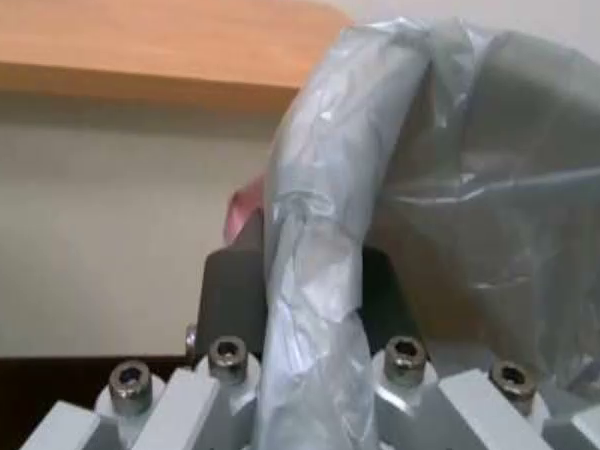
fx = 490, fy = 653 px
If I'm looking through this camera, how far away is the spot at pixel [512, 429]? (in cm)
8.1 cm
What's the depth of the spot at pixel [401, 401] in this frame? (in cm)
9.5 cm
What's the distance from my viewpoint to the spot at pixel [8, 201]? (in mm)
270 mm
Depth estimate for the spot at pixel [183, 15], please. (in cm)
42.3 cm
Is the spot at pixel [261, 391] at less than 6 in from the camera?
yep
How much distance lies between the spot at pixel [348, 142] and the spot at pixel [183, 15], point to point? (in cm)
35.3 cm
